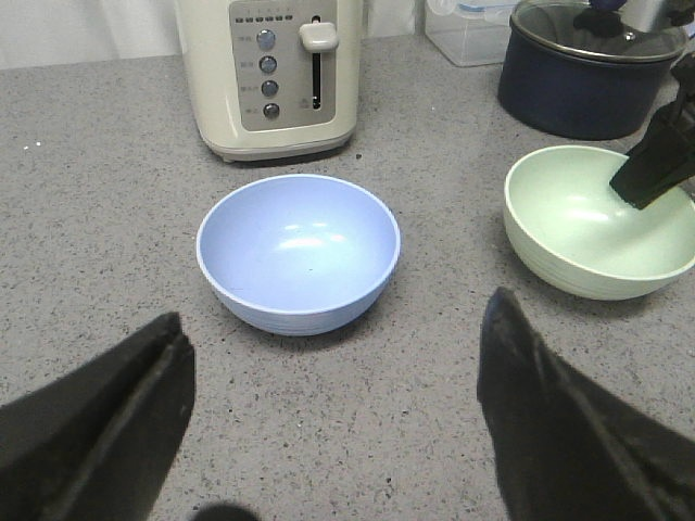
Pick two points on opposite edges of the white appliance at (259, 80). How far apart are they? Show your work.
Physical size ≈ 14.5 cm
Endpoints: (188, 80), (357, 80)
Size in the image = 357 − 188 = 169 px
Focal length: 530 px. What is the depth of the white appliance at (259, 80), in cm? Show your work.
Depth = focal length × physical size / size in the image = 530 × 14.5 / 169 = 45.5 cm
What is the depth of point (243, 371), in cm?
34.1
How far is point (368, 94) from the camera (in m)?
0.61
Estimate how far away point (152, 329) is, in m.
0.10
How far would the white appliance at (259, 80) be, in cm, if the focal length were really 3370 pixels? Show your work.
Depth = focal length × physical size / size in the image = 3370 × 14.5 / 169 = 289.1 cm
